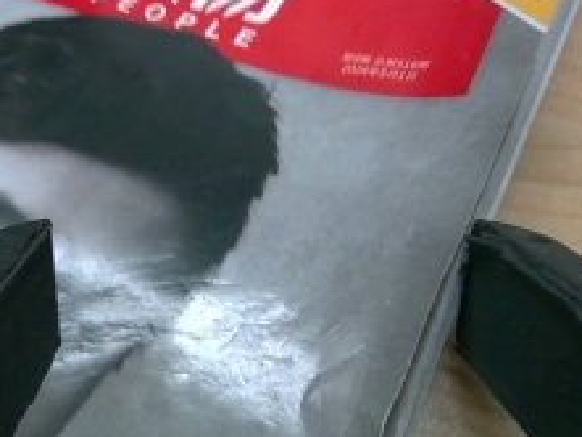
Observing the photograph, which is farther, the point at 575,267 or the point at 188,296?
the point at 188,296

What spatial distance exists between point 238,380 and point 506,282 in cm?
5.0

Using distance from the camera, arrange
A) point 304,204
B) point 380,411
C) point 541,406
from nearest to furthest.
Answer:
point 541,406 → point 380,411 → point 304,204

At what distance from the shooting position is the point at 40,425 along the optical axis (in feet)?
0.300

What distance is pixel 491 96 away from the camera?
0.463 feet

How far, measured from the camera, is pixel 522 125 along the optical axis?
0.447 ft

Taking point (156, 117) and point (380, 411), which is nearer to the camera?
point (380, 411)

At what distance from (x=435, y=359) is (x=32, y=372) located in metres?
0.070

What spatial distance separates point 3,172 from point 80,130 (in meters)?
0.021

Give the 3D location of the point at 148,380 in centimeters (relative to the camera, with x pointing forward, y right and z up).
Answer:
(10.6, -2.7, -3.1)

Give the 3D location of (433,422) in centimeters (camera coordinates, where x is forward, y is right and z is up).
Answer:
(10.9, 2.5, -3.7)

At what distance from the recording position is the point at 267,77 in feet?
0.488

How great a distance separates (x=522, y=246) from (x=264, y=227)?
0.179 feet

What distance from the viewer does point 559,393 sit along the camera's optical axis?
0.251 feet

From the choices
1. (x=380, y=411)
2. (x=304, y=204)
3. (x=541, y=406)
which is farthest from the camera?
(x=304, y=204)

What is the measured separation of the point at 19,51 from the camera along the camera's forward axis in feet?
0.501

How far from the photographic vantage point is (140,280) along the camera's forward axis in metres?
0.118

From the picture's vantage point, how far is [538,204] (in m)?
0.131

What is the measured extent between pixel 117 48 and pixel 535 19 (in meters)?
0.109

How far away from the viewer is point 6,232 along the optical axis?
0.280 ft

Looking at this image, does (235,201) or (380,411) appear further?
(235,201)

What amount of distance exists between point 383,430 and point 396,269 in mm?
29

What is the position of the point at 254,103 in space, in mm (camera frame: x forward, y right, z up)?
(144, -10, 29)
